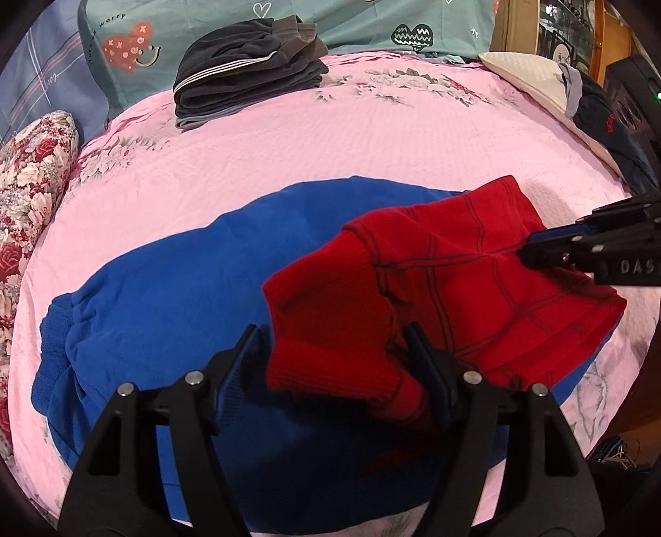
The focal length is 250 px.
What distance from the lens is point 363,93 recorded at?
34.9 centimetres

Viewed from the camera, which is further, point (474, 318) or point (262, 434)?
point (474, 318)

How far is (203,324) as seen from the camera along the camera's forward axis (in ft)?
0.42

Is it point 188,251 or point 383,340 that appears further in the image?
point 188,251

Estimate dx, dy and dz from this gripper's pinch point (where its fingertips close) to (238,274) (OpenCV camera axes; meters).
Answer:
(-0.055, -0.028, 0.015)

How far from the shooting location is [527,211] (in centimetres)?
15.2

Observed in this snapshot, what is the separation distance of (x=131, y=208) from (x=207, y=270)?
7.63 inches

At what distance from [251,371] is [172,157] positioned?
1.071 ft

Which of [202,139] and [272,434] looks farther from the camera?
[202,139]

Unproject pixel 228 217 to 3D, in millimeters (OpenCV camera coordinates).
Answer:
(-70, -31, 164)

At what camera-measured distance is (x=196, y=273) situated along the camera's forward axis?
0.14 metres

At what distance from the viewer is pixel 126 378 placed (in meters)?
0.10

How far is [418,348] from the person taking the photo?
9.0 cm

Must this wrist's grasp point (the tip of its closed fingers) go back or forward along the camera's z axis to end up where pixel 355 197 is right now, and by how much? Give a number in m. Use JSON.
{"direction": "forward", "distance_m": 0.034}

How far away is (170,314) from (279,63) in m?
0.36

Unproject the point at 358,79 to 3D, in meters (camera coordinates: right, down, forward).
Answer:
(0.054, -0.351, 0.395)

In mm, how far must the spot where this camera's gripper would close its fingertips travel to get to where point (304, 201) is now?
88

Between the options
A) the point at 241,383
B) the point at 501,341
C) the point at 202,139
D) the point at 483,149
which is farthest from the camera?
the point at 202,139

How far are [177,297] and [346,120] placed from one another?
28.3cm

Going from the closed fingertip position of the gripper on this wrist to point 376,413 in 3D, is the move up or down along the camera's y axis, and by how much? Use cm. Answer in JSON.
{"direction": "down", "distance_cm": 2.0}

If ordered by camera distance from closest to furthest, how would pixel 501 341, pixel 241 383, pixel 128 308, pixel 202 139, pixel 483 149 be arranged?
pixel 241 383 < pixel 501 341 < pixel 128 308 < pixel 483 149 < pixel 202 139

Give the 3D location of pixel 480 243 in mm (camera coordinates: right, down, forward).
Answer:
(89, -11, 132)

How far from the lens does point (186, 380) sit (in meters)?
0.07

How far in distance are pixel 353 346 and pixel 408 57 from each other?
74.1 centimetres

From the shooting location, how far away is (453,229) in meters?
0.13

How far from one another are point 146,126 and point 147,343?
505 mm

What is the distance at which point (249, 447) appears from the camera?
0.285 feet
